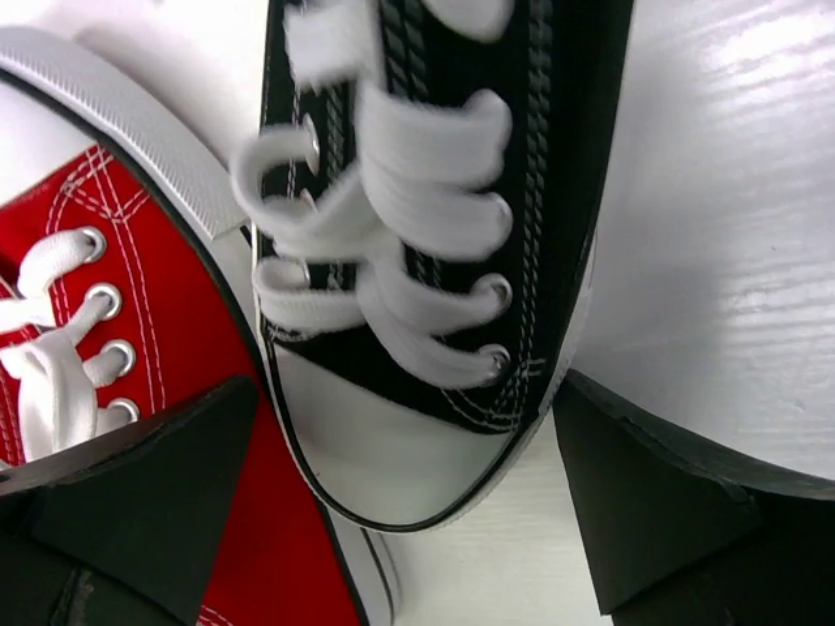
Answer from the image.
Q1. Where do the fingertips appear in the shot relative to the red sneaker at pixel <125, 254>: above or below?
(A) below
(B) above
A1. A

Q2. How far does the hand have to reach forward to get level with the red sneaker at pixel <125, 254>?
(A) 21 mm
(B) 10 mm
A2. A

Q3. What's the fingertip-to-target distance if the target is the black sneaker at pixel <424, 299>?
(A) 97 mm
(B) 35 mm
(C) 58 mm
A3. C

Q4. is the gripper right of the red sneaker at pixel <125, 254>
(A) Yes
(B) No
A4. A

